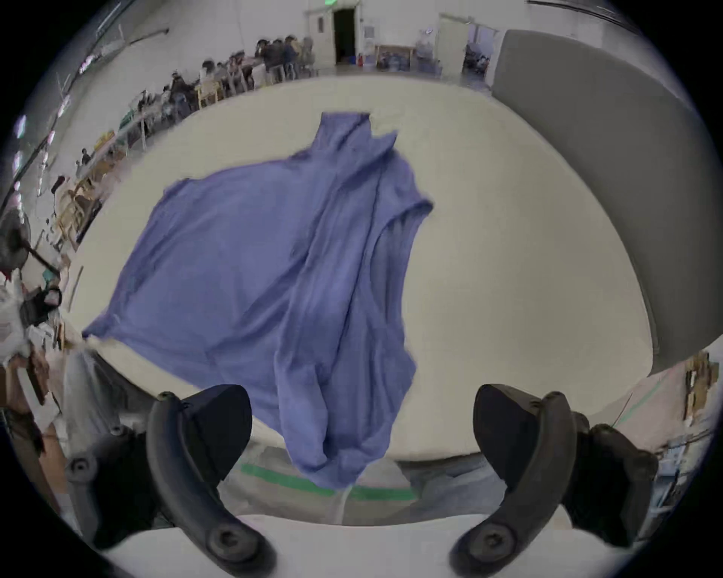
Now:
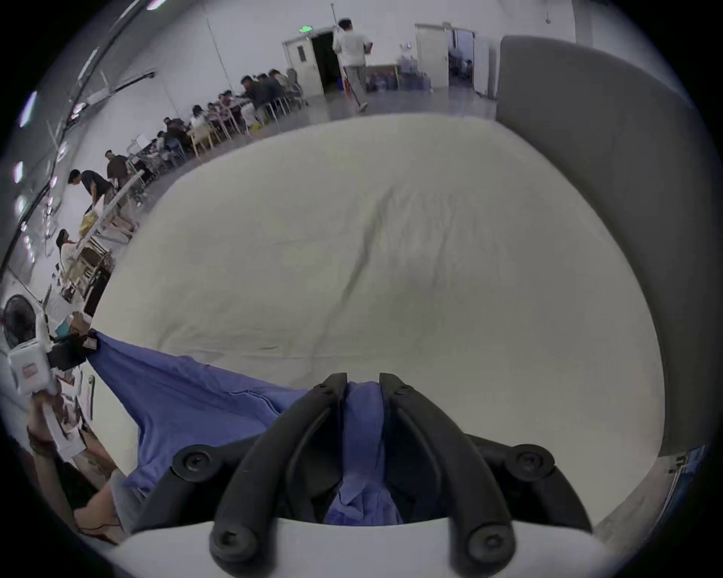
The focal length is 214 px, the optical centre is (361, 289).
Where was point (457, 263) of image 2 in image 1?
[433, 141]
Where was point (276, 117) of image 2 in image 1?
[285, 80]
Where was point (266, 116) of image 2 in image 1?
[275, 79]
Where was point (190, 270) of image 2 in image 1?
[212, 151]
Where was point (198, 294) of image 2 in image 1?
[219, 160]
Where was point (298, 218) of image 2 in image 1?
[314, 118]
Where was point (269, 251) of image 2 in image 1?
[289, 132]
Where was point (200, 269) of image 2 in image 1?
[223, 148]
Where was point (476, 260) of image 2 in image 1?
[447, 143]
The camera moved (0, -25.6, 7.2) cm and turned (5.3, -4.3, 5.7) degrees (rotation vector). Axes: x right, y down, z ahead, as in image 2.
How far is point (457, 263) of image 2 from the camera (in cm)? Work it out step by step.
In image 1: (433, 141)
Lens distortion: too large to triangulate
Estimated depth ≈ 31.8 cm
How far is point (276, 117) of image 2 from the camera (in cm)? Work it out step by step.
In image 1: (285, 80)
Lens distortion: too large to triangulate
Estimated depth ≈ 351.4 cm
